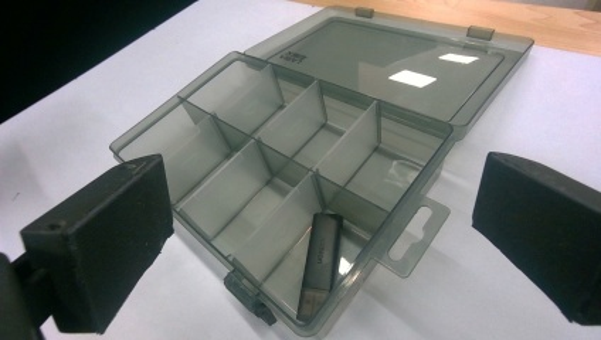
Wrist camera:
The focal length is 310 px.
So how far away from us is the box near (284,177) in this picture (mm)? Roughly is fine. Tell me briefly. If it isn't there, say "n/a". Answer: Estimated at 209 millimeters.
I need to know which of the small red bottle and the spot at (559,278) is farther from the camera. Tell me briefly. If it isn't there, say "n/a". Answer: n/a
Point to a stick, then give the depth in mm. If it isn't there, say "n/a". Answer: (321,265), 168 millimeters
